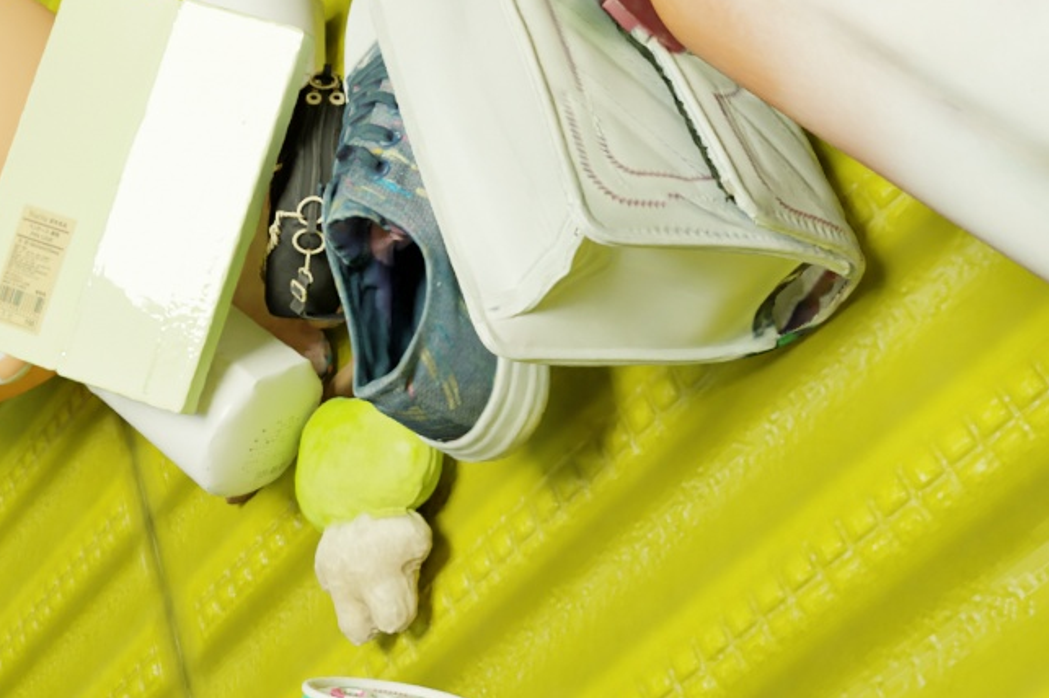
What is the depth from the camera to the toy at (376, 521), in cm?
69.1
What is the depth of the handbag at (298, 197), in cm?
72.8
